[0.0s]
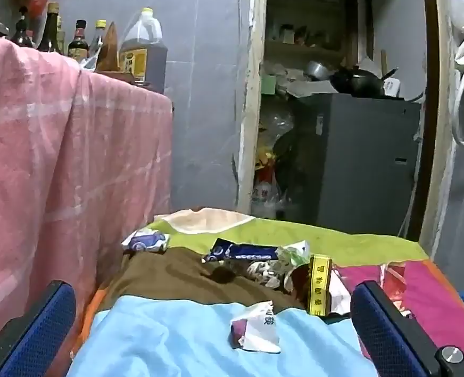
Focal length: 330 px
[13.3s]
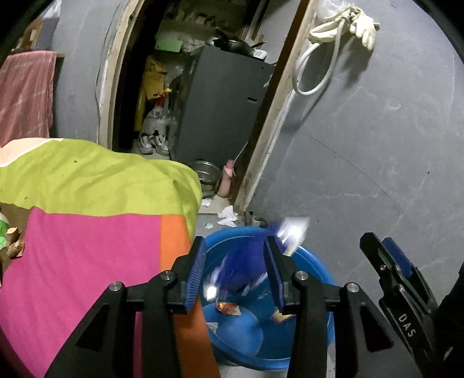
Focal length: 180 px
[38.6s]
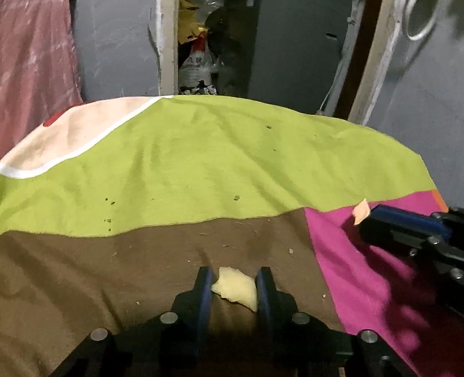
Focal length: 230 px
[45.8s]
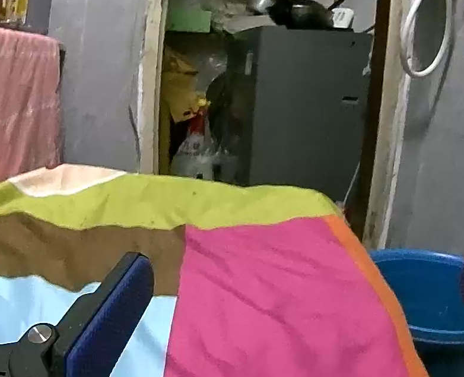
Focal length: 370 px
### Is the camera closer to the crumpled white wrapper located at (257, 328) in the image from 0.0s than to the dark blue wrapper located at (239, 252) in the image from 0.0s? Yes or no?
Yes

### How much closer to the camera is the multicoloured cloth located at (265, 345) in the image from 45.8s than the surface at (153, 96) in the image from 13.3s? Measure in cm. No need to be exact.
99 centimetres

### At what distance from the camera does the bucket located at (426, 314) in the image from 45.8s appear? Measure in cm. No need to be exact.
Around 56 centimetres

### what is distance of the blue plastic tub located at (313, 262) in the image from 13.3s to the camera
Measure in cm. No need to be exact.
Around 32 centimetres

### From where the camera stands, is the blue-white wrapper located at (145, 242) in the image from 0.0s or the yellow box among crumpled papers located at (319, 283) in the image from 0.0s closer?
The yellow box among crumpled papers

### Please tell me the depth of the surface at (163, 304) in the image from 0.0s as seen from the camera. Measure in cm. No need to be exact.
Around 30 centimetres

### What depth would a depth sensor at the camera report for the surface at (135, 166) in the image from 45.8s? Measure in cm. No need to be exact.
Around 94 centimetres

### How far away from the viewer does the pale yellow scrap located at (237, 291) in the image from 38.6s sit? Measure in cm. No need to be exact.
Around 11 centimetres

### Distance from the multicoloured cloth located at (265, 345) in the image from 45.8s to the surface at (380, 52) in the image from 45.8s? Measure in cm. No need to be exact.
Around 104 centimetres

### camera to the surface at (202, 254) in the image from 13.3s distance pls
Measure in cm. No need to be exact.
Around 11 centimetres

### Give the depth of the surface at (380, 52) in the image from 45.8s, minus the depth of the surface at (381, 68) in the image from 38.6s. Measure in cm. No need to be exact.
38 centimetres

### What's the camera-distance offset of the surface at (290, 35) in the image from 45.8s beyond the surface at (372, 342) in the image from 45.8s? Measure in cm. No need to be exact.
Around 99 centimetres

